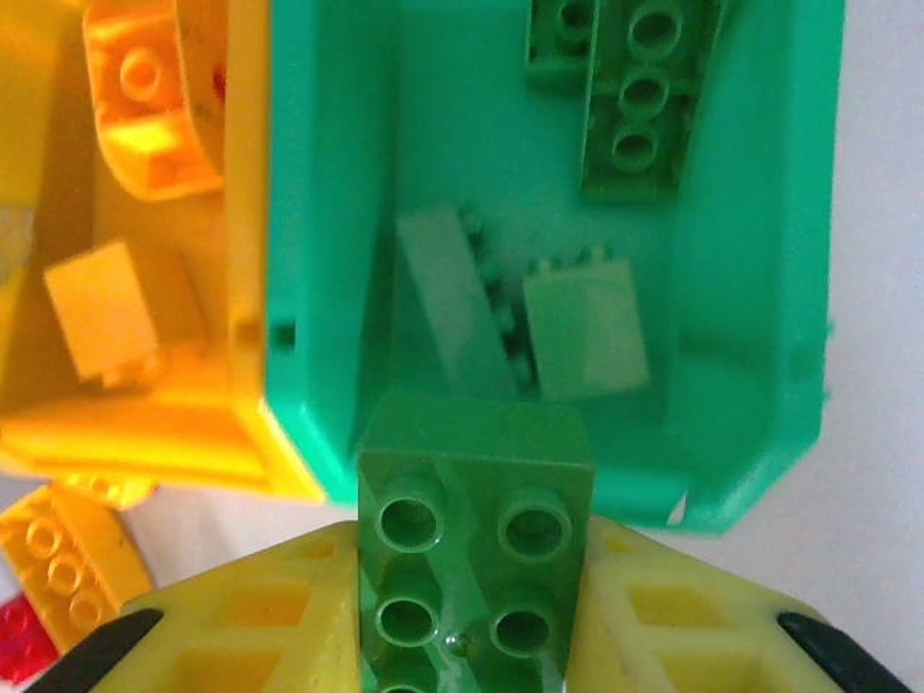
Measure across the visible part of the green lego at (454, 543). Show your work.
Actual size ≈ 3.0 cm
Edges: (360, 543), (583, 543)
Size in the image = 583 − 360 = 223 px
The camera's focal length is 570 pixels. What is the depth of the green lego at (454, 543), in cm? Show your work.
Distance = focal length × actual size ÷ size in the image = 570 × 3.0 ÷ 223 = 7.7 cm
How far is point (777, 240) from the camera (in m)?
0.119
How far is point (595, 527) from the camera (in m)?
0.087
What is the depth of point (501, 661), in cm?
8.0
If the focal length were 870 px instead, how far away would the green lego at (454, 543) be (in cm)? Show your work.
Distance = focal length × actual size ÷ size in the image = 870 × 3.0 ÷ 223 = 11.7 cm
